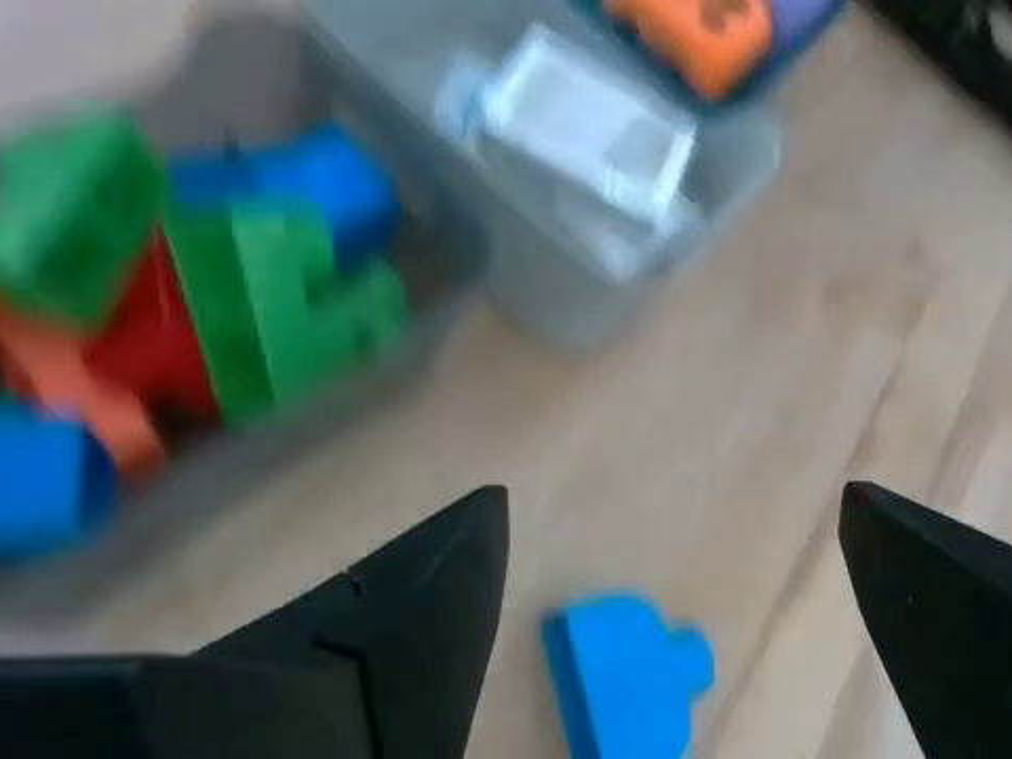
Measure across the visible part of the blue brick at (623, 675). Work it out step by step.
Real size ≈ 6.2 cm
Edge pixels: (551, 675), (713, 675)
Size in the image = 713 − 551 = 162 px
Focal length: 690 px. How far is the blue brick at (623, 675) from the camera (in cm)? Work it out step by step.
Depth = focal length × real size / size in the image = 690 × 6.2 / 162 = 26.4 cm
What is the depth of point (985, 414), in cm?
42.5
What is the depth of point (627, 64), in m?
0.34
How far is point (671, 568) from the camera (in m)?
0.31
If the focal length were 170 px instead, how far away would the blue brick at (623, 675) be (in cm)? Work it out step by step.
Depth = focal length × real size / size in the image = 170 × 6.2 / 162 = 6.5 cm
